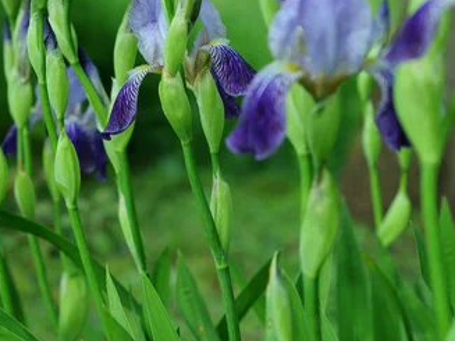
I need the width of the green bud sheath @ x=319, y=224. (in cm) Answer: 1.7 cm.
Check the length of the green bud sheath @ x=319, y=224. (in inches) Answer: 2.1 in.
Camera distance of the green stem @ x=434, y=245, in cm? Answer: 80.4 cm.
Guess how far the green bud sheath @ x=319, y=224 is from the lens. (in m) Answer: 0.784 m.
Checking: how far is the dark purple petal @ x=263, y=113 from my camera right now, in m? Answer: 0.758 m.
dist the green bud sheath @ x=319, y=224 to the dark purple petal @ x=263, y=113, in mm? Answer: 69 mm.
